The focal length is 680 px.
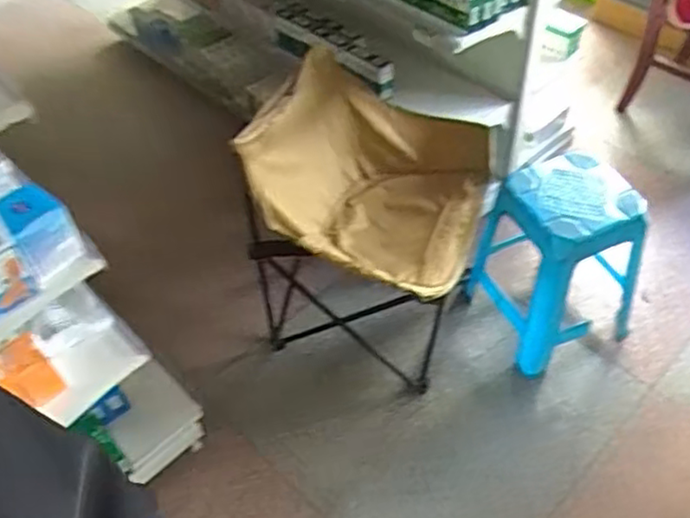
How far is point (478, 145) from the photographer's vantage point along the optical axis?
1590mm

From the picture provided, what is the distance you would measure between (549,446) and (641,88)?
4.617 feet

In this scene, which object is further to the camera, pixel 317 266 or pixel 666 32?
pixel 666 32

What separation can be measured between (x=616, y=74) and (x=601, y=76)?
66 millimetres

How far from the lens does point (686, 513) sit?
53.02 inches

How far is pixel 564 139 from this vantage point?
209.7 cm

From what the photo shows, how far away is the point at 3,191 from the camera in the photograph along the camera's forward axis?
1022 millimetres

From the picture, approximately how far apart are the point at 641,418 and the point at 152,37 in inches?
76.23

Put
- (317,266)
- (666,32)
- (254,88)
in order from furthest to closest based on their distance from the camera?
1. (666,32)
2. (254,88)
3. (317,266)

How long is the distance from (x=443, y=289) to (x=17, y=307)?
2.457ft

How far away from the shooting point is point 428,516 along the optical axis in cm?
142.0

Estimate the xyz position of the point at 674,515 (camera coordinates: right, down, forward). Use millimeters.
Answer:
(665, 518, 1343)

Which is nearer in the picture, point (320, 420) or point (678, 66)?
point (320, 420)

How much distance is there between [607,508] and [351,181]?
91.0 cm

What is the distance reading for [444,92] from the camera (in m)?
1.683

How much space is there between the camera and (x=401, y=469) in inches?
58.63

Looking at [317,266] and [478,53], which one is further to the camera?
[317,266]

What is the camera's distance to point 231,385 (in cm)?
165.9

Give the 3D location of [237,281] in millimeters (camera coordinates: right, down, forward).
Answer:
(-291, 62, 1861)

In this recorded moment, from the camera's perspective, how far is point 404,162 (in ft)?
5.341

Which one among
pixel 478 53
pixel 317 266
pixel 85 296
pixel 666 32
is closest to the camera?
pixel 85 296

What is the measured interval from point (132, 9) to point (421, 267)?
59.54 inches

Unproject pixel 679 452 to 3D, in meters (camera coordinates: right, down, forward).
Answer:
(0.734, 0.425, 1.461)
